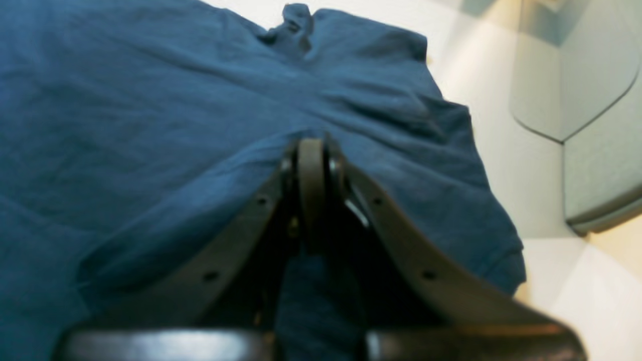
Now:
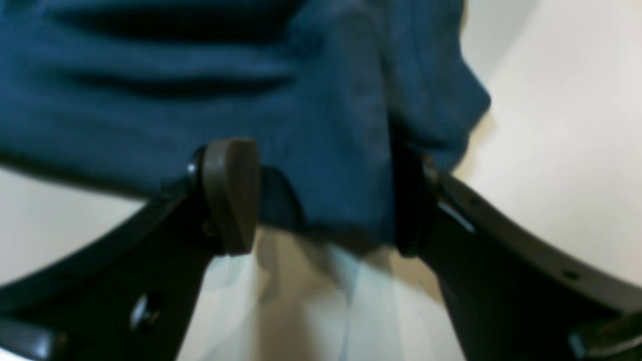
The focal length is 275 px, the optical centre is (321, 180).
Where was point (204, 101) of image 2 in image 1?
out of view
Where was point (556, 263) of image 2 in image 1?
on the gripper
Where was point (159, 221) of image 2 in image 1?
on the gripper
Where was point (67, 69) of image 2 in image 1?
out of view
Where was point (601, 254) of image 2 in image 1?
out of view
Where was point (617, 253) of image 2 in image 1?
out of view
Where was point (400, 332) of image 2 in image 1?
out of view
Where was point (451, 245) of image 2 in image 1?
on the gripper
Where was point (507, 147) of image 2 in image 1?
out of view
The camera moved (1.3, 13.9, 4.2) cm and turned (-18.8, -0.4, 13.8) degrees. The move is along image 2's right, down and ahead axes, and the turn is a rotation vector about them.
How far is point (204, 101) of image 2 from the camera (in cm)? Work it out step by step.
In image 1: out of view, so can't triangulate
Depth by eye ≈ 12.3 cm
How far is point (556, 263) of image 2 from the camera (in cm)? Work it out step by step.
In image 1: it moves with the camera, so can't triangulate
Depth by eye ≈ 5.3 cm
